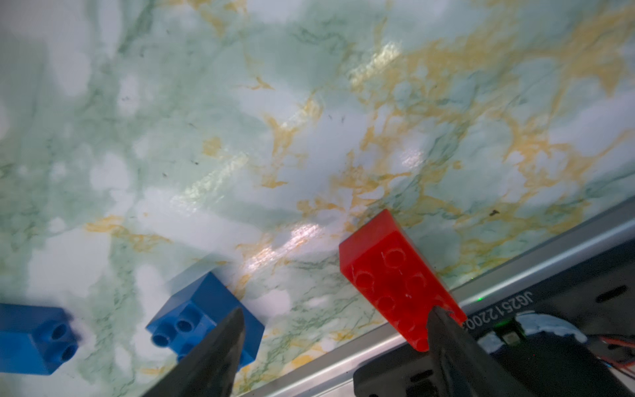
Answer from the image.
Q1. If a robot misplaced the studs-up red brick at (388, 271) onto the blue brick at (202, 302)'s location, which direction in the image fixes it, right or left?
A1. right

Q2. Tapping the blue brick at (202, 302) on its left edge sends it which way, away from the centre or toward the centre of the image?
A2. toward the centre

